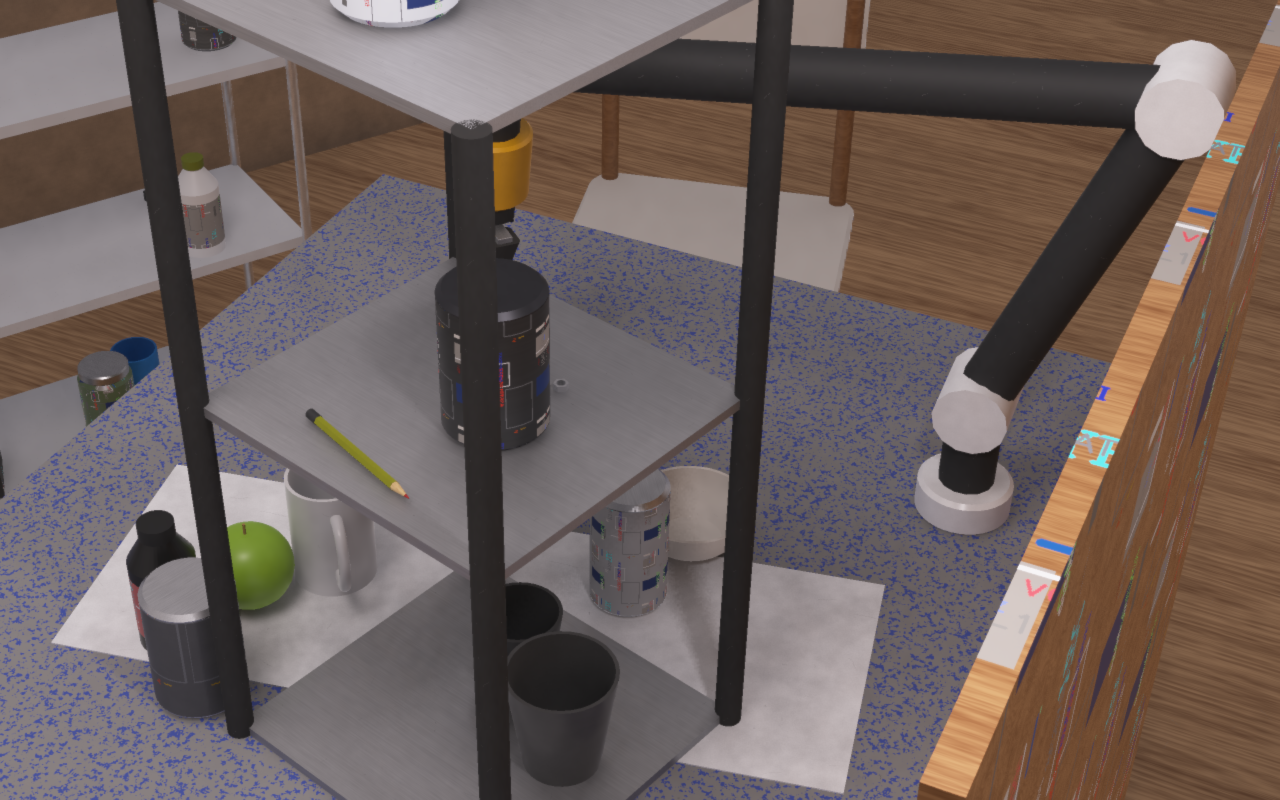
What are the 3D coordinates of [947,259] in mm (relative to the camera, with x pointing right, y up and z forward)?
(622, 284, 3843)

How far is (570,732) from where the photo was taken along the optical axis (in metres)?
1.391

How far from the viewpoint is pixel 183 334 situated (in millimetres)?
1258

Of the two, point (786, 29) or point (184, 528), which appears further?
point (184, 528)

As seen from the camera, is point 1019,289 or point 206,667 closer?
point 206,667

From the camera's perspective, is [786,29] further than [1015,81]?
No

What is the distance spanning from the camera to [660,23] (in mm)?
1084

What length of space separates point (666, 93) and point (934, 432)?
460 millimetres

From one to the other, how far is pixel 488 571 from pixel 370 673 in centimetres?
42.7

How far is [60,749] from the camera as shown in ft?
4.827

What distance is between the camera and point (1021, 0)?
486.4 cm

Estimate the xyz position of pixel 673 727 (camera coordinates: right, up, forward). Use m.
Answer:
(0.026, -0.257, 1.491)

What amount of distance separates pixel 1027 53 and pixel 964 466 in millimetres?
3144

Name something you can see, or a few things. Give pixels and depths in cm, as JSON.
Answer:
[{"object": "can", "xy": [181, 639], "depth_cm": 144.4}, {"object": "mug", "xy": [328, 540], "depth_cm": 158.0}]

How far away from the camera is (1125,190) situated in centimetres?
147.4

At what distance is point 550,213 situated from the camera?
12.982ft

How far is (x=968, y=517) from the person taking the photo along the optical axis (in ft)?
5.527

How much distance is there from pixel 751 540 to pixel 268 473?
55.6 centimetres
